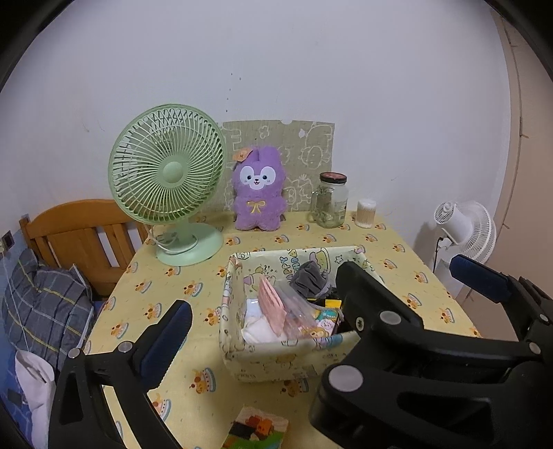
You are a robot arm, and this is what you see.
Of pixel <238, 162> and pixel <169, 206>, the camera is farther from pixel <238, 162>.
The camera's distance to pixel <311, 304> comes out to 270 millimetres.
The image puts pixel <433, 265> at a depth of 660 millimetres.
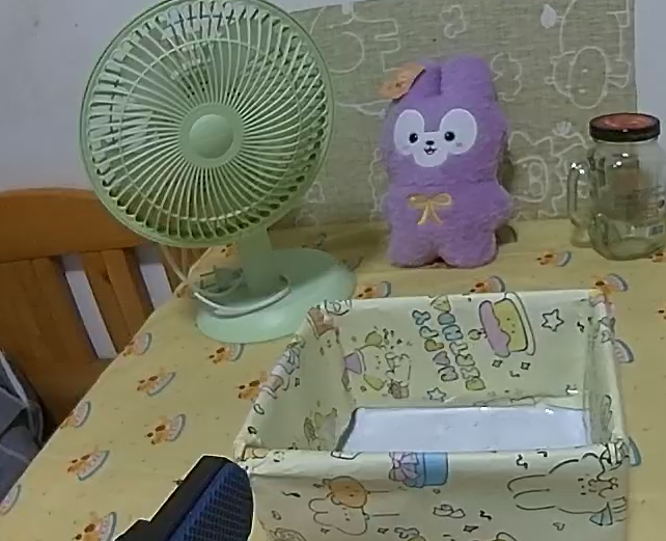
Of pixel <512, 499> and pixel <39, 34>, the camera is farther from pixel <39, 34>.
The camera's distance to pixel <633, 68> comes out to 624 millimetres.
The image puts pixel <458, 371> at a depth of 425 millimetres.
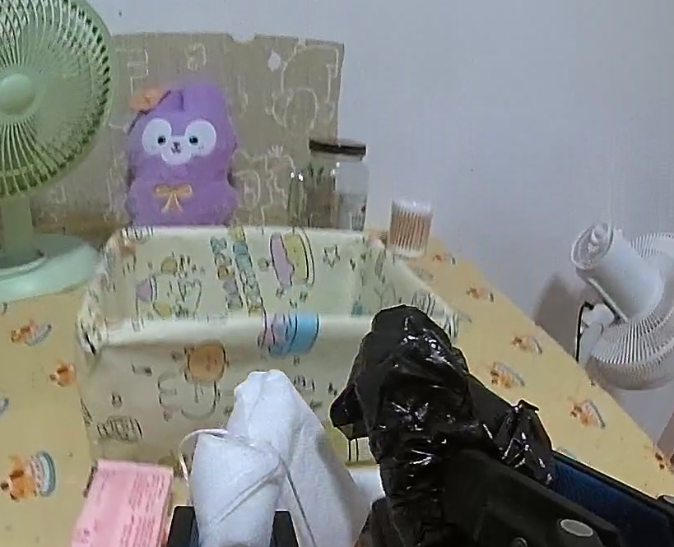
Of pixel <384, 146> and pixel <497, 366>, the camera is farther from pixel <384, 146>.
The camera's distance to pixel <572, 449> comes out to 336 millimetres.
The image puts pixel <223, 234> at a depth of 363 millimetres.
